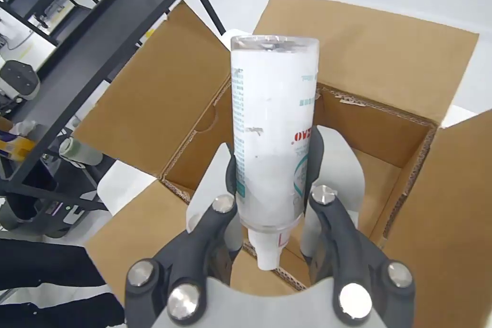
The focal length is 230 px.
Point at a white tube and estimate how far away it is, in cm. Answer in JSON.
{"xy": [273, 69], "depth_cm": 8.3}
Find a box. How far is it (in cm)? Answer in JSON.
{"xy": [446, 200], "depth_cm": 18.7}
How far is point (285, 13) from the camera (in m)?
0.367
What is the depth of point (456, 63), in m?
0.256
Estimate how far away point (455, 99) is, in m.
1.051
